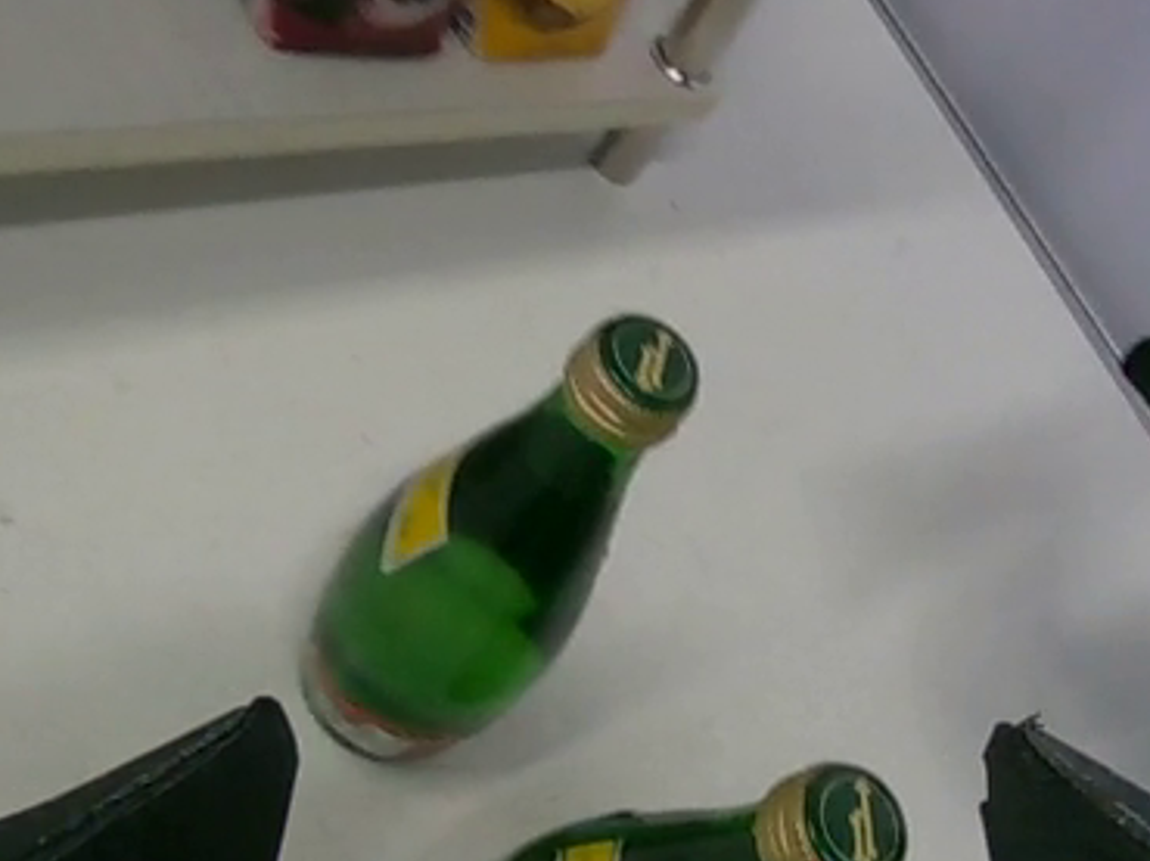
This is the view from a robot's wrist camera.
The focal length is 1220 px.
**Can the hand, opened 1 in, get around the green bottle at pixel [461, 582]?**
Nope

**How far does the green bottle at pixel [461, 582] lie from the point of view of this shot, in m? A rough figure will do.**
0.31 m

